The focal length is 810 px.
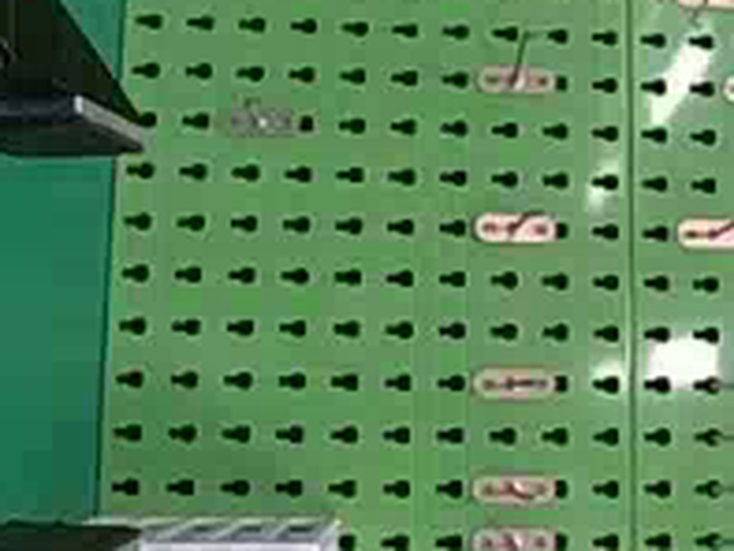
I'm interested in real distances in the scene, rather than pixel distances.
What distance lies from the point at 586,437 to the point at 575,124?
1.010ft

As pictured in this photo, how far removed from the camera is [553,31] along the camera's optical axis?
81.2cm

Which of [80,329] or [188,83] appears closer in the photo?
[80,329]

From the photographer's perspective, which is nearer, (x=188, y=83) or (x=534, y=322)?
(x=534, y=322)

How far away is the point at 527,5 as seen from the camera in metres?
0.813

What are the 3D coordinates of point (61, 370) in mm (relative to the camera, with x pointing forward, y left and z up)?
(699, 248, -80)

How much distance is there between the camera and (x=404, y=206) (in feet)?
2.585

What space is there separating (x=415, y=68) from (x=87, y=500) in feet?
1.666

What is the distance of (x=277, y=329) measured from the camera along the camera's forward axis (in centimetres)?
77.7

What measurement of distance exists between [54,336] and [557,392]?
1.445 feet

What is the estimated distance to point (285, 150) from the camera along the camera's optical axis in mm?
805

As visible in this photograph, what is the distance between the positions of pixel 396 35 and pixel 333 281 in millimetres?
253

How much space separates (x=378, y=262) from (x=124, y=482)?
0.311m

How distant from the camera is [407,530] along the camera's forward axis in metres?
0.737

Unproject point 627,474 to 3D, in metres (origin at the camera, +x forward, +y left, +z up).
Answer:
(0.730, -0.249, -0.190)

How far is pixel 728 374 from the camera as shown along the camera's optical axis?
2.420ft

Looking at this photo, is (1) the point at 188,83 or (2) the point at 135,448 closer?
(2) the point at 135,448

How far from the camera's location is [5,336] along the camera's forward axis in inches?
24.17

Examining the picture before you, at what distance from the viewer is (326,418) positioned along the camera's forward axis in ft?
2.494

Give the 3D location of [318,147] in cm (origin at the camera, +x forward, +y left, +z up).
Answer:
(80.3, 4.3, 12.3)

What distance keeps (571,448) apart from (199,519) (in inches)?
13.65
